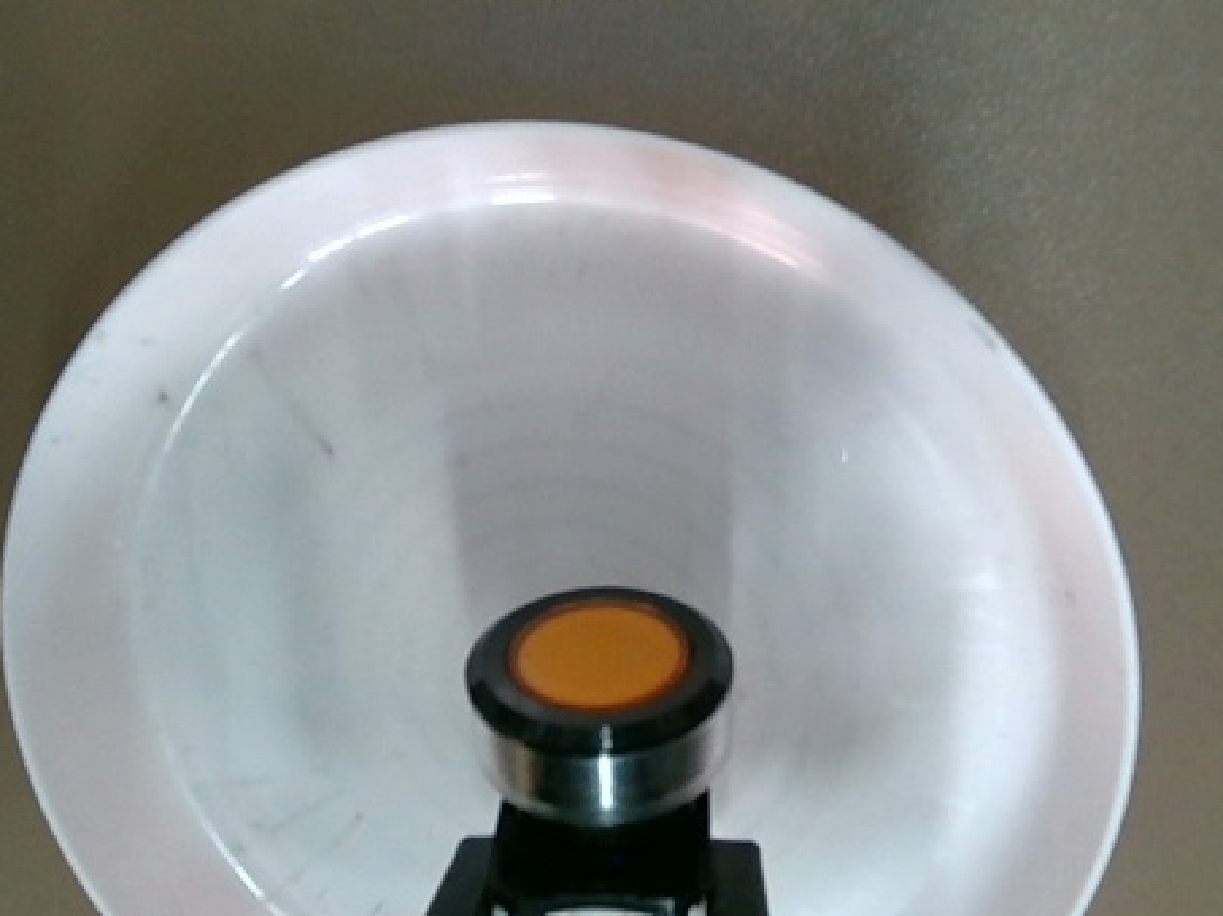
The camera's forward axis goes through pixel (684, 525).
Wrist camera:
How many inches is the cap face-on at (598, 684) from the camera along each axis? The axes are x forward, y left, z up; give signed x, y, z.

(5.2, 0.4, -0.8)

